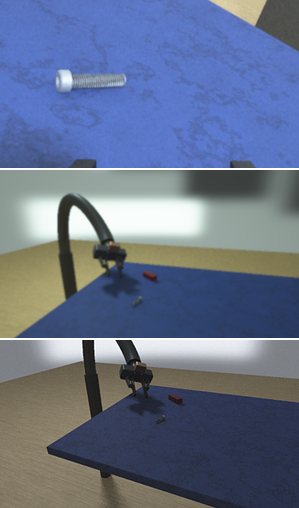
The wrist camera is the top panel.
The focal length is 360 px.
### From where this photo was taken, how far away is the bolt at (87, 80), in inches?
9.9 in or so.

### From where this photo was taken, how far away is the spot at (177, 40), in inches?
14.8 in or so.

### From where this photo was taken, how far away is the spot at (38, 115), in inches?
8.9 in or so.

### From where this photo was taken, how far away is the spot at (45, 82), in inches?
10.1 in or so.

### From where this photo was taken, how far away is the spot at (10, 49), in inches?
10.9 in or so.

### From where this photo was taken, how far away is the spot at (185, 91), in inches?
11.7 in or so.

